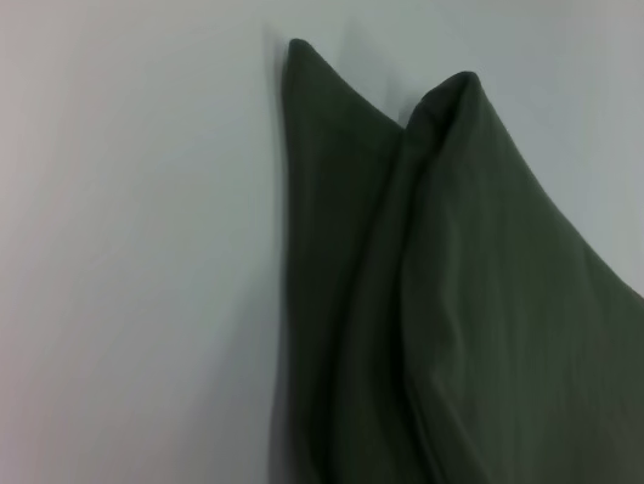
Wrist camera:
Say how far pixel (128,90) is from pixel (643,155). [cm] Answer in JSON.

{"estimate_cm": 47.1}

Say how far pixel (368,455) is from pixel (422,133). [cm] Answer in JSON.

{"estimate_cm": 13.0}

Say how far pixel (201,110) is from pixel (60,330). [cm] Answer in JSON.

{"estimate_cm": 8.3}

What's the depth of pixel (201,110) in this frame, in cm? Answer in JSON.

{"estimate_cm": 21.7}

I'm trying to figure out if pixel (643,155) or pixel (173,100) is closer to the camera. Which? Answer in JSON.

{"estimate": "pixel (173,100)"}

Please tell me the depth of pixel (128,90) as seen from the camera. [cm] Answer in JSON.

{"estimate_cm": 19.8}

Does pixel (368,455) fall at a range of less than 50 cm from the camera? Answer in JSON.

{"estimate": true}

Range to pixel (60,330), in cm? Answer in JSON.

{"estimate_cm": 16.1}

